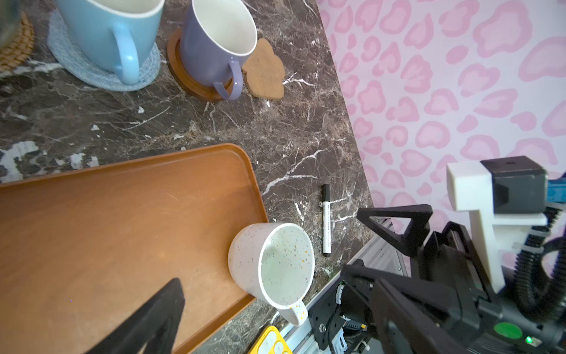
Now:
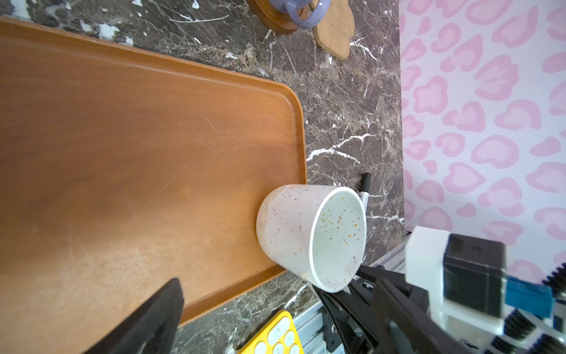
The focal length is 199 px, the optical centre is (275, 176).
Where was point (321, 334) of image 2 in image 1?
[312, 336]
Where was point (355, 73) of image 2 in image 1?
[295, 104]
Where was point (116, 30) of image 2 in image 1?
[83, 155]
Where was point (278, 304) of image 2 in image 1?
[263, 322]
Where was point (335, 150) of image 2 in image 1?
[290, 176]
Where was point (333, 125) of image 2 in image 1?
[283, 155]
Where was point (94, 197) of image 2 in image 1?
[90, 284]
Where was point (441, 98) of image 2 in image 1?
[380, 99]
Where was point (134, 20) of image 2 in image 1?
[95, 142]
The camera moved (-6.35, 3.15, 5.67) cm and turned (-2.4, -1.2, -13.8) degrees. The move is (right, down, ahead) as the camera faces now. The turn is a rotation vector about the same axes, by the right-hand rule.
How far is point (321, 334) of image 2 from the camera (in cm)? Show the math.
Match in image 1: (312, 336)
Lens distortion: small, but non-square pixels can throw off triangulation
Depth: about 31.3 cm
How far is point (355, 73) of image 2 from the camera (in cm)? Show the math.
Match in image 1: (295, 104)
Lens distortion: small, but non-square pixels can throw off triangulation
Depth: about 37.9 cm
